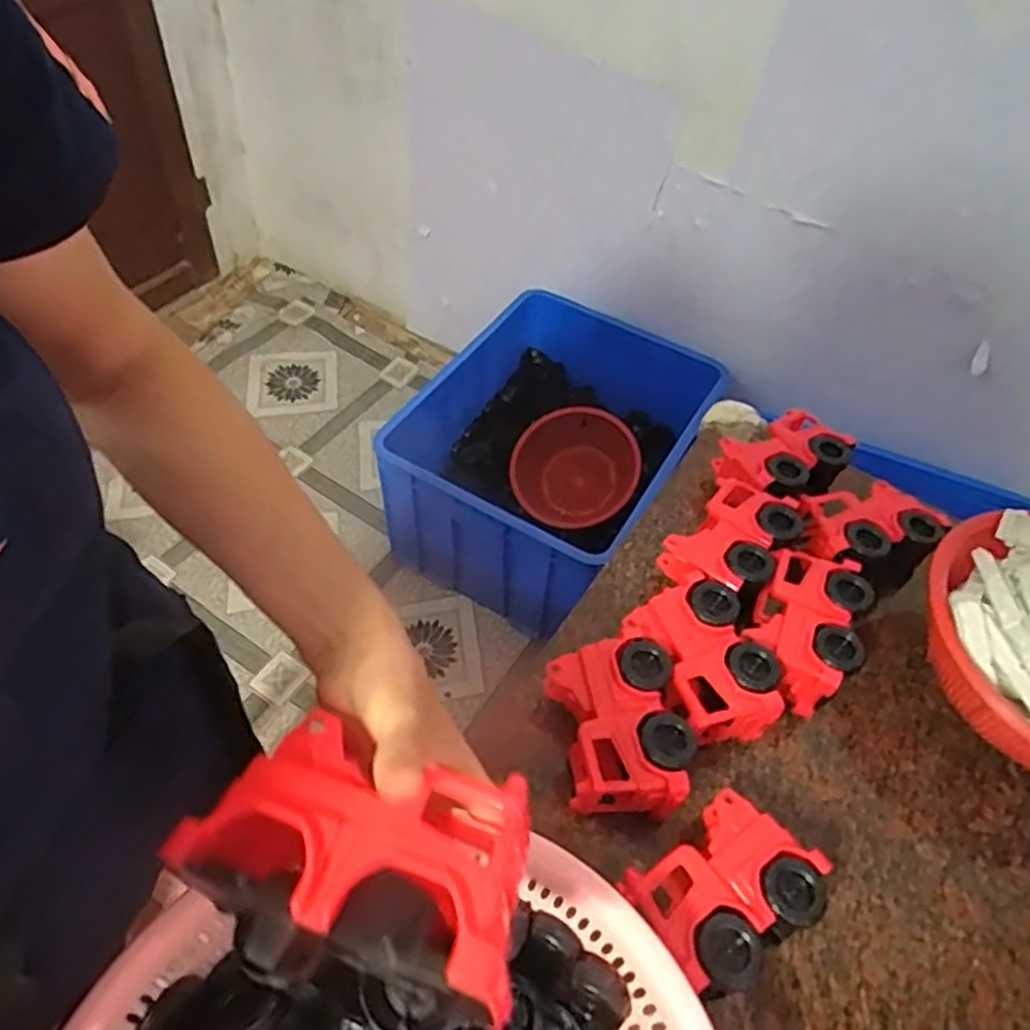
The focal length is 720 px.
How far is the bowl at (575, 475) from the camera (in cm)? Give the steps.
Endpoints: (508, 467), (642, 467)
Physical size: about 29.5 cm
Size in pixels = 642 - 508 = 134 px
Depth = focal length * physical size / size in pixels = 720 * 29.5 / 134 = 158.5 cm
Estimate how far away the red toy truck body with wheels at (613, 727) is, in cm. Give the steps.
Endpoints: (620, 639), (620, 812)
Physical size: about 15.4 cm
Size in pixels = 812 - 639 = 173 px
Depth = focal length * physical size / size in pixels = 720 * 15.4 / 173 = 64.1 cm
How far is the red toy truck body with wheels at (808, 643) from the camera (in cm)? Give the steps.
Endpoints: (850, 564), (792, 713)
Physical size: about 16.1 cm
Size in pixels = sqrt((850 - 792)^2 + (713 - 564)^2) = 160 px
Depth = focal length * physical size / size in pixels = 720 * 16.1 / 160 = 72.5 cm
